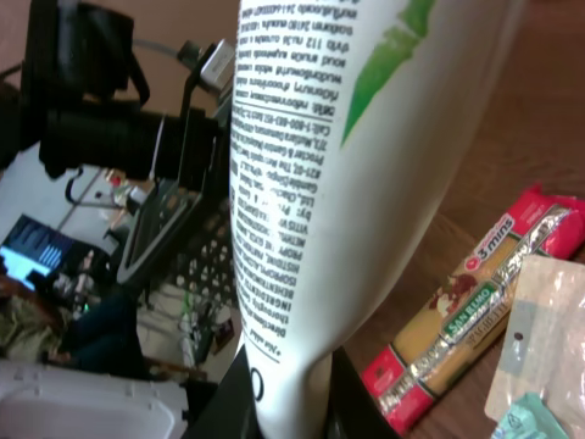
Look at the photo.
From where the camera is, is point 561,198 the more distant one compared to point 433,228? No
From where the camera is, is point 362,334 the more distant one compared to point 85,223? No
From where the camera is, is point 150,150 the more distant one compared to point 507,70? No
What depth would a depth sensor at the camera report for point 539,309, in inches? 14.0
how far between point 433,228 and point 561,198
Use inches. 6.8
